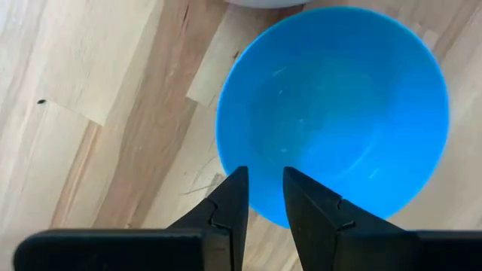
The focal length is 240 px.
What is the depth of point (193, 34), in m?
0.166
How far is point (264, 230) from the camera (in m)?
0.196
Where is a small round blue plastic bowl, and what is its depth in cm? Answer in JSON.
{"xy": [334, 113], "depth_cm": 16.5}
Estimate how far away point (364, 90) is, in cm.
16.0
